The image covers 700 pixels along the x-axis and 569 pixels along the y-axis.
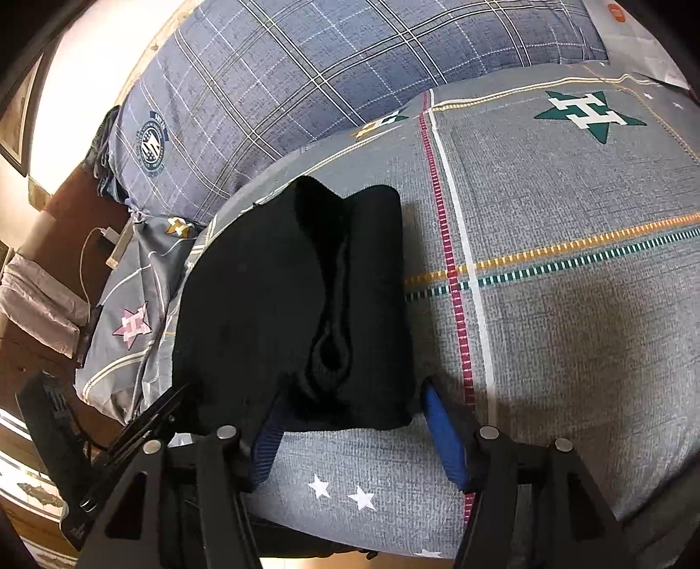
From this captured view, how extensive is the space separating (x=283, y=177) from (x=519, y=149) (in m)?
0.32

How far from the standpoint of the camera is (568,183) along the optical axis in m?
0.11

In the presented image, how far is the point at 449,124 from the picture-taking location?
18.9cm

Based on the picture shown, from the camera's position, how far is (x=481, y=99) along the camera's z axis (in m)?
0.19

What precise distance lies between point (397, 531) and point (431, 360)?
0.10 metres

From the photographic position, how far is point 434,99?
0.824ft

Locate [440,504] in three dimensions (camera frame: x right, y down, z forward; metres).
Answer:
(0.044, 0.098, 0.103)

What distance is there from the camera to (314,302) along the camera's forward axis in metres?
0.14

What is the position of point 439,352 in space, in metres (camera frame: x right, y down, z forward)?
(0.043, 0.023, 0.128)

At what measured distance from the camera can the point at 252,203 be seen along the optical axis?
1.246 ft

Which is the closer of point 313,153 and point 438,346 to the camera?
point 438,346

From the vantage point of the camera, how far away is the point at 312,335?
0.13 metres

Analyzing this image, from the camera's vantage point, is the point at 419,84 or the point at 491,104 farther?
the point at 419,84

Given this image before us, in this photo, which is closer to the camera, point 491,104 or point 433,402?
point 433,402

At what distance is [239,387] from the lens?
6.24 inches

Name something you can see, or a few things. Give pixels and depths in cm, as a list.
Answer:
- pants (271, 307): 15.6 cm

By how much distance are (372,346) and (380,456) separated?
6.2cm

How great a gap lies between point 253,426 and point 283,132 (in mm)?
467
